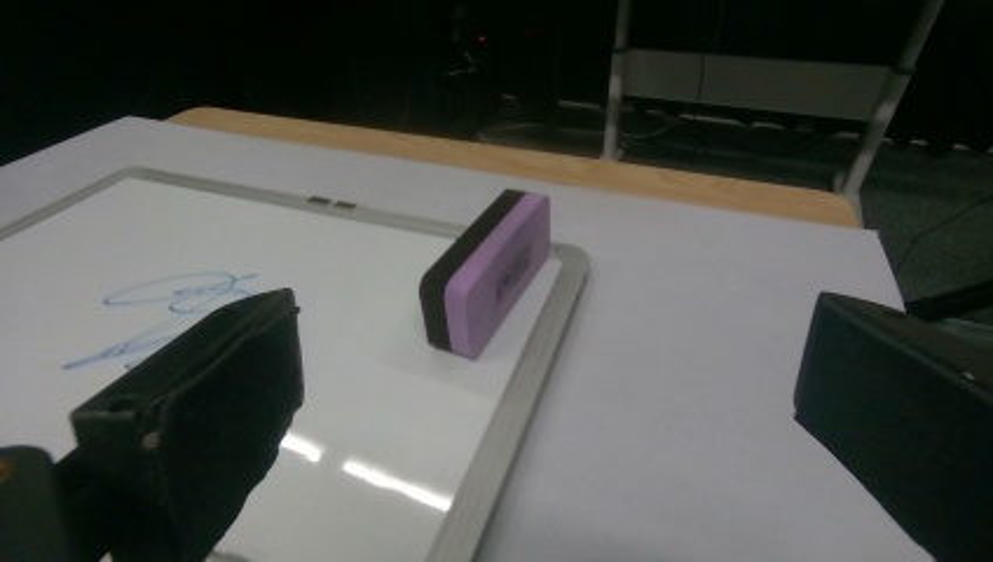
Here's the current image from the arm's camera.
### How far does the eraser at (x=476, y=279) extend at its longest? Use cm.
10.9 cm.

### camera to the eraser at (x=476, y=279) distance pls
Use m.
0.255 m.

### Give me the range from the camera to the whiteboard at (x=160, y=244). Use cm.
38.0 cm.

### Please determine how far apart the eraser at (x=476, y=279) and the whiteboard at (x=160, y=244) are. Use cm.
27.4 cm.

